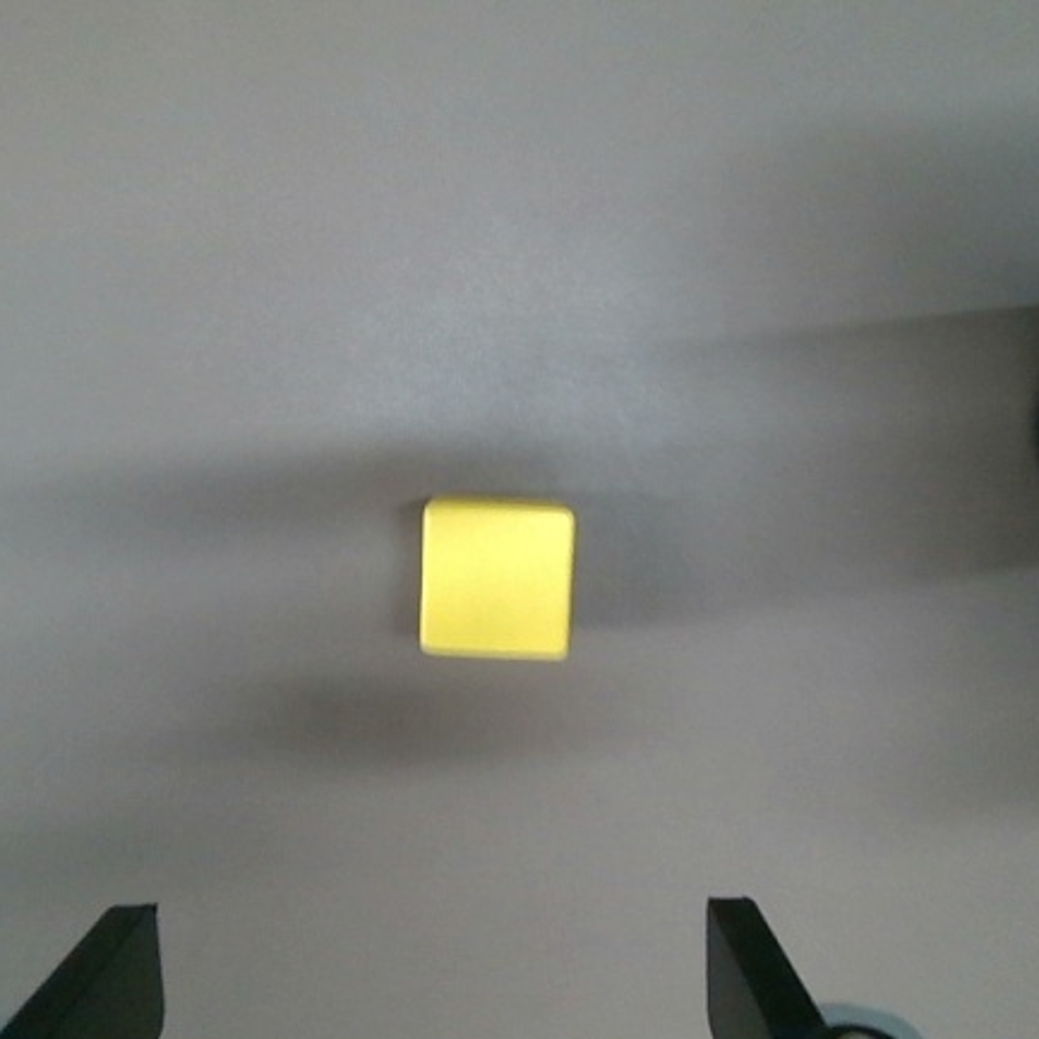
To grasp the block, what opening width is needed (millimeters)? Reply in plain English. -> To grasp the block, the gripper must open about 51 mm.
